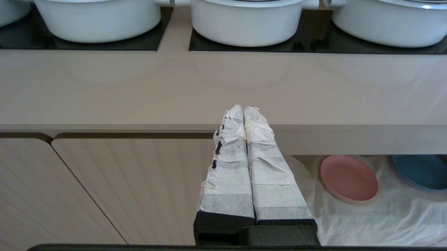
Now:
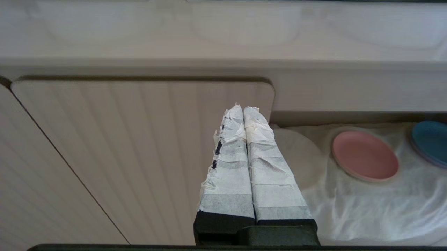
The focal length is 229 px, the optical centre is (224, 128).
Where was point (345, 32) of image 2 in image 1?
[323, 91]
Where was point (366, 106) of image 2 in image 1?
[340, 153]
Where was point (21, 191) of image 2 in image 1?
[46, 214]
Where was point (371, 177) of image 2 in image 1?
[353, 199]
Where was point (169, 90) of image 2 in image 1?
[178, 144]
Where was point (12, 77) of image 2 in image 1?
[52, 134]
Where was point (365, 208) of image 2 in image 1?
[348, 226]
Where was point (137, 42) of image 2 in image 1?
[152, 104]
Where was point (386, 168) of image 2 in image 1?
[367, 190]
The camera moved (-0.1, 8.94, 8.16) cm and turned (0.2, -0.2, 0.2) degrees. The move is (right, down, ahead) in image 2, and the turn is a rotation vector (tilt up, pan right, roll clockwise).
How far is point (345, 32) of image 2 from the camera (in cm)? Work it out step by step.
Same point in image 1: (323, 91)
Lens distortion: small
With the camera's turn undone = (323, 91) rotated by (-0.2, 0.2, -0.2) degrees = (324, 91)
Disparity in y = 91 − 32 = 59 px
Pixels from centre = 91 − 128 = -37 px
Depth = (focal length × move down − pixels from centre × move ahead) / disparity = (229 × 8.94 − (-37) × 8.16) / 59 = (2047.26 − (-301.92)) / 59 = 2349.18 / 59 = 39.8 cm
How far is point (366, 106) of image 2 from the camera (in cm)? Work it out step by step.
Same point in image 1: (340, 153)
Lens distortion: small
With the camera's turn undone = (340, 153) rotated by (-0.2, 0.2, -0.2) degrees = (341, 153)
Disparity in y = 153 − 106 = 47 px
Pixels from centre = 153 − 128 = 25 px
Depth = (focal length × move down − pixels from centre × move ahead) / disparity = (229 × 8.94 − 25 × 8.16) / 47 = (2047.26 − 204) / 47 = 1843.26 / 47 = 39.2 cm
